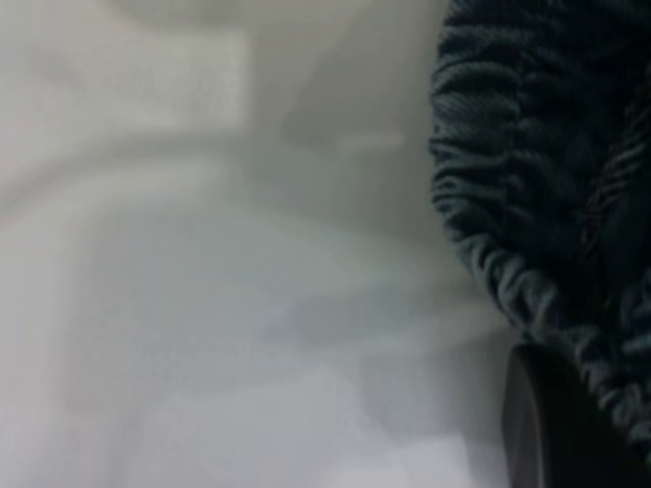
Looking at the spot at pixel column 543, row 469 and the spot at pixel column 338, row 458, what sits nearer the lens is the spot at pixel column 543, row 469.
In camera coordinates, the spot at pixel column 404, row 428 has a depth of 13.8 centimetres.
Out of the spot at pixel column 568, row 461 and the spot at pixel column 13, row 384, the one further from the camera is the spot at pixel column 13, row 384.
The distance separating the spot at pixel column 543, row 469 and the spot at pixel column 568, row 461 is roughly 0.4 centimetres.
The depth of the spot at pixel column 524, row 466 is 11.4 centimetres.
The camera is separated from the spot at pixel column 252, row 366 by 12.9 centimetres.
